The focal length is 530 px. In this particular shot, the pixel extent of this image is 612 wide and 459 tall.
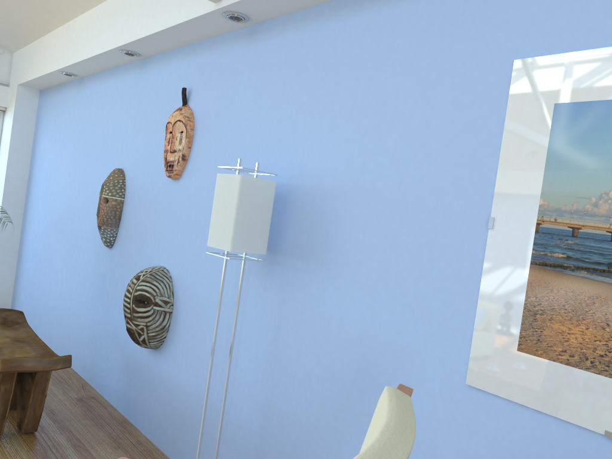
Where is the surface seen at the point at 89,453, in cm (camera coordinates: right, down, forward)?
(-108, 112, 266)

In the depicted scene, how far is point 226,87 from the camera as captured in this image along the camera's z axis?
265cm

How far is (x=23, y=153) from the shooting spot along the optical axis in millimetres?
5173

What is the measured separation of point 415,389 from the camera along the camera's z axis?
5.45 feet

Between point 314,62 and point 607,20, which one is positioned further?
point 314,62

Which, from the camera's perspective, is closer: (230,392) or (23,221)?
(230,392)

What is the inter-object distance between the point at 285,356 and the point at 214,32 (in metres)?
1.68

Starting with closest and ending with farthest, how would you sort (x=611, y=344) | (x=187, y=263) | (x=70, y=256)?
1. (x=611, y=344)
2. (x=187, y=263)
3. (x=70, y=256)

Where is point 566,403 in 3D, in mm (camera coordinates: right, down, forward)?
(647, 433, 1318)

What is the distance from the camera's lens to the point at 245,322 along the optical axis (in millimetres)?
2353

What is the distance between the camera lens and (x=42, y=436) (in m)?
2.76

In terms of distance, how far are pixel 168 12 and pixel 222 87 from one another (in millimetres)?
518

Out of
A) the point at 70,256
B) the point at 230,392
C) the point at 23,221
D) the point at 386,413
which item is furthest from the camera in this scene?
the point at 23,221

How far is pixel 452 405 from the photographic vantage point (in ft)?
5.12

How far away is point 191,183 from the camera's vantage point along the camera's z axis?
282 centimetres

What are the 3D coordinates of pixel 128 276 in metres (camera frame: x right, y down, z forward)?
(-1.11, 0.29, 3.30)

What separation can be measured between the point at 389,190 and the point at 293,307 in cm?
64

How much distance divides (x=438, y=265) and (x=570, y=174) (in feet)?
1.52

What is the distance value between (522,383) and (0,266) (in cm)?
516

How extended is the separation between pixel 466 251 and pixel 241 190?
2.94 feet

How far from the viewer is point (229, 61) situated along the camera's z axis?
2.65 meters

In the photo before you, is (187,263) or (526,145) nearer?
(526,145)

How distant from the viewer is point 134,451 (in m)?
2.74
